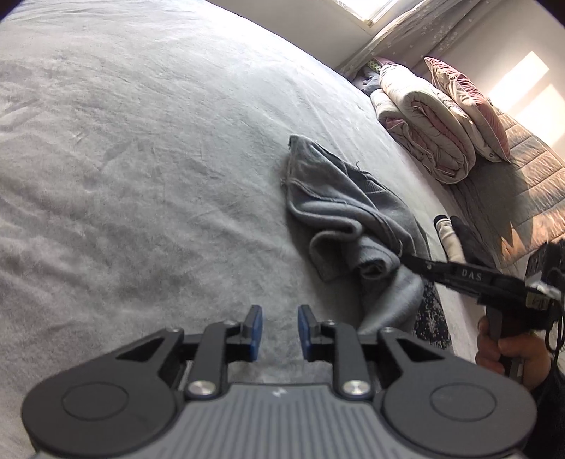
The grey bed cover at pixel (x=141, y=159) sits 18.5 cm from the camera.
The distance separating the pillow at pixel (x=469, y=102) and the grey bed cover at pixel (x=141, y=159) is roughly 120.0 cm.
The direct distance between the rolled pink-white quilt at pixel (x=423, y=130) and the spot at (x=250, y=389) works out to 114.1 cm.
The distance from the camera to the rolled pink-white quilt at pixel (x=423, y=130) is 87.8 cm.
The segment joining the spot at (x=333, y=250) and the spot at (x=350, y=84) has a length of 127.6 cm.
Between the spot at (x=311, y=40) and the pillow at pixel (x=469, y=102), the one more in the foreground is the pillow at pixel (x=469, y=102).
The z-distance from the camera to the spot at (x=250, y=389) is 6.0 cm.
